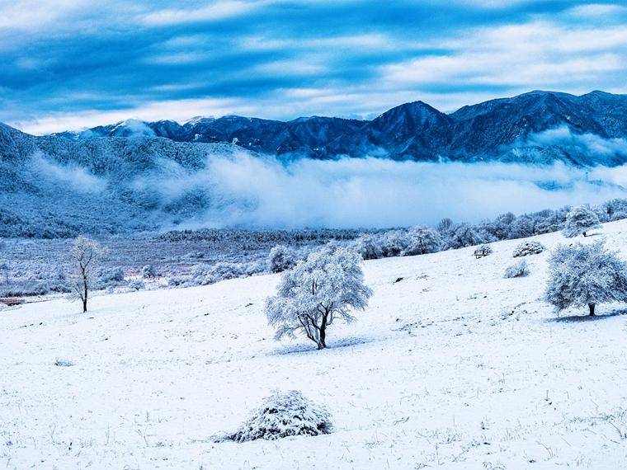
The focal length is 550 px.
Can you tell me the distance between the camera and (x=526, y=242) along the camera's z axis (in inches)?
2012

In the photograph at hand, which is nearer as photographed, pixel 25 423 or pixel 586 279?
pixel 25 423

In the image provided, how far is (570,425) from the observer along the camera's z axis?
12.4 meters

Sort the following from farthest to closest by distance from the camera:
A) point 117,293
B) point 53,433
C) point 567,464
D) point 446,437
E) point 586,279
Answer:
1. point 117,293
2. point 586,279
3. point 53,433
4. point 446,437
5. point 567,464

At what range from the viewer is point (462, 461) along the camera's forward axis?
36.0 feet

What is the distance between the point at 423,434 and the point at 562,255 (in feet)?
62.8

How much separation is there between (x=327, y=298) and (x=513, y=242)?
3546 centimetres

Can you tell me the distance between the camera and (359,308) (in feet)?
106

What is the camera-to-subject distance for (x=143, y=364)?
102ft

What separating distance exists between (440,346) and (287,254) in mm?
47821

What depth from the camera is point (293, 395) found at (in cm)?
1558

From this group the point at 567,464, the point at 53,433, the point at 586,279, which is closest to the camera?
the point at 567,464

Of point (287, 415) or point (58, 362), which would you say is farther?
point (58, 362)

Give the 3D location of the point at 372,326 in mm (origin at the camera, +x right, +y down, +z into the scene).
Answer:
(3895, 6078, 36325)

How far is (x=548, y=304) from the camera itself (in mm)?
31734

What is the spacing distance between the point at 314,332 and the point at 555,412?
2049cm

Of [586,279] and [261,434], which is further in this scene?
[586,279]

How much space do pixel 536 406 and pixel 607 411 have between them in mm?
2241

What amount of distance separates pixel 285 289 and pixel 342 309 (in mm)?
3769

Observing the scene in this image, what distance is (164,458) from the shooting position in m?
12.9

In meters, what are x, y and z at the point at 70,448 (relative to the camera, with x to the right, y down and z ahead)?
(-6.14, 5.42, 13.96)

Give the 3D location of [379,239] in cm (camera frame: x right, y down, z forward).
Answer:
(897, 63, 7427)

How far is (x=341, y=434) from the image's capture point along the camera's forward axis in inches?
569
